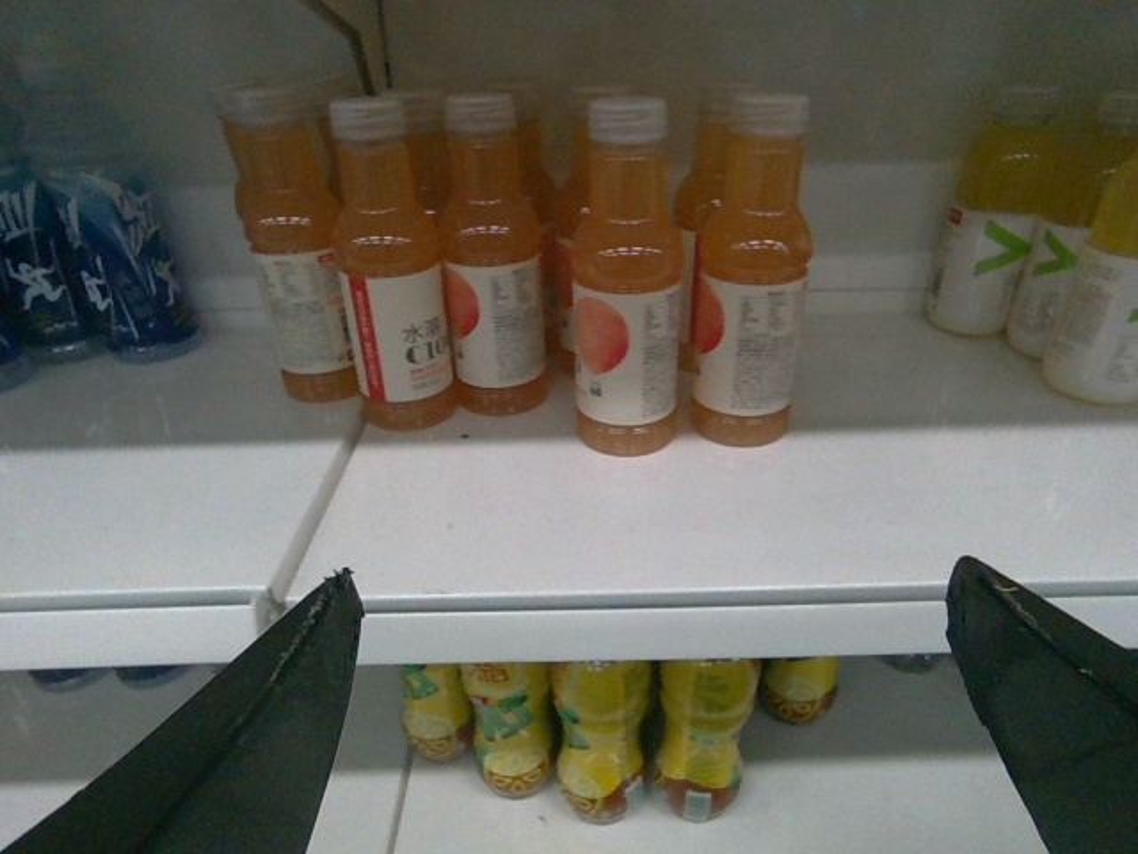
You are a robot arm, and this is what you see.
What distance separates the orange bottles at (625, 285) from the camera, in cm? around 38.2 cm
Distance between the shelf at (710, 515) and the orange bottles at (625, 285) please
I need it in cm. around 13.1 cm
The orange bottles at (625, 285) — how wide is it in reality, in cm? around 5.8 cm
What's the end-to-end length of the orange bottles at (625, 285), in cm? around 19.6 cm
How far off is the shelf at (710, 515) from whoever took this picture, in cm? around 38.7 cm
